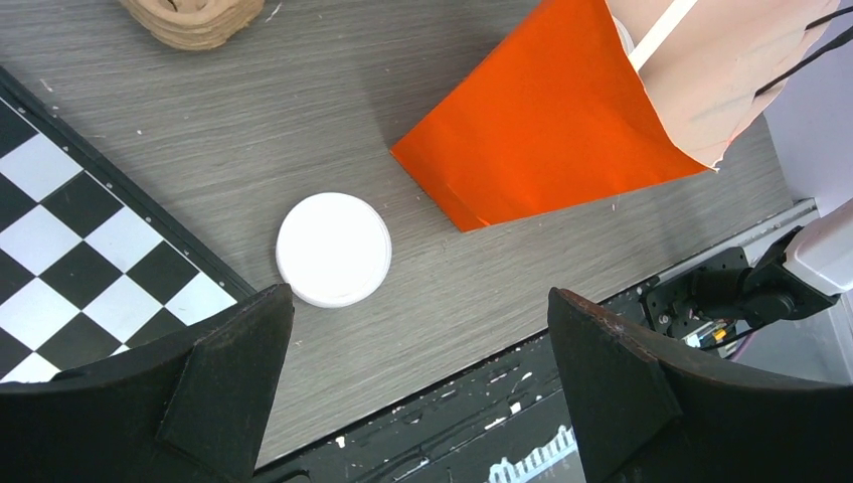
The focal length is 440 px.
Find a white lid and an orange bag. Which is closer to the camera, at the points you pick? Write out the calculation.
White lid: at (333, 246), depth ≈ 35.0 cm
Orange bag: at (543, 140), depth ≈ 26.7 cm
Comparison: 26.7 < 35.0
Closer to the camera: orange bag
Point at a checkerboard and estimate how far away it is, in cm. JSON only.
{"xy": [105, 287], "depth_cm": 30.7}
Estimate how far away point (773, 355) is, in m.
0.60
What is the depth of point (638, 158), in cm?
22.7
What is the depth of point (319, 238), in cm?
34.6
